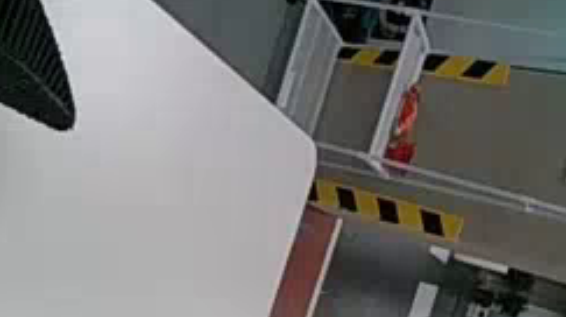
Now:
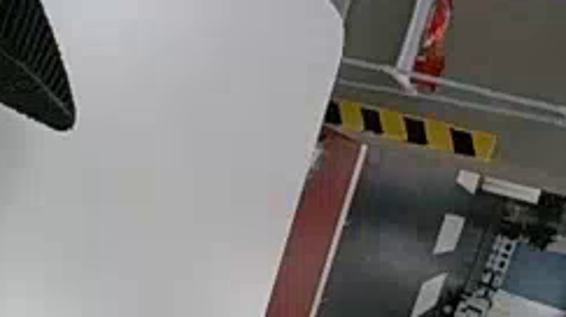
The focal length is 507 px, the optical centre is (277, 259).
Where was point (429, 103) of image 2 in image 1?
[401, 186]
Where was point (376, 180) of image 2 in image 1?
[350, 252]
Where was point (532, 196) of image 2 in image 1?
[501, 268]
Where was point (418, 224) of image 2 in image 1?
[391, 293]
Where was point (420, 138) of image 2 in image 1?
[392, 217]
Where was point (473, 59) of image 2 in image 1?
[440, 146]
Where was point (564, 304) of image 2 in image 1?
out of view
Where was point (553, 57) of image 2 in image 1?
[512, 147]
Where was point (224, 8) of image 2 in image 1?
[213, 150]
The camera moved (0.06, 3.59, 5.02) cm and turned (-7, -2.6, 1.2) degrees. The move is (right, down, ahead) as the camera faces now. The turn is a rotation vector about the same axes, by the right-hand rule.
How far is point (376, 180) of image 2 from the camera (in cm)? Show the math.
In image 1: (350, 252)
Lens distortion: small
Corrected for the turn = (350, 252) rotated by (7, 2.6, -1.2) degrees = (374, 188)
Disparity in y = 188 − 180 = 8 px, too small to triangulate
Estimated depth ≈ 344.0 cm
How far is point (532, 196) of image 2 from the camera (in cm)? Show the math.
In image 1: (501, 268)
Lens distortion: small
Corrected for the turn = (501, 268) rotated by (7, 2.6, -1.2) degrees = (530, 200)
Disparity in y = 200 − 196 = 4 px, too small to triangulate
Estimated depth ≈ 831.2 cm
